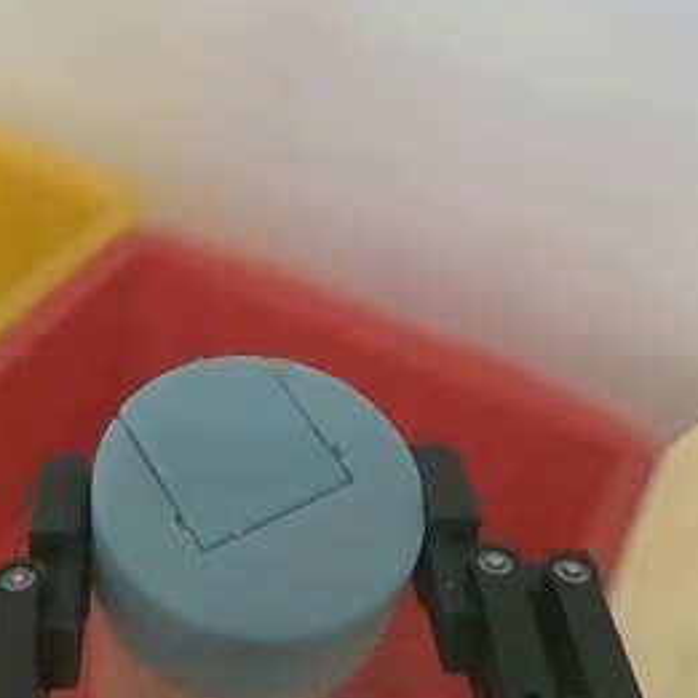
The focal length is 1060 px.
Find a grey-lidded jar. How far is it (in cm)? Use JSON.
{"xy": [255, 541], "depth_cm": 15.4}
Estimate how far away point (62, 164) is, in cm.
37.6
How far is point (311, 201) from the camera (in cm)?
36.5
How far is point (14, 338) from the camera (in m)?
0.308
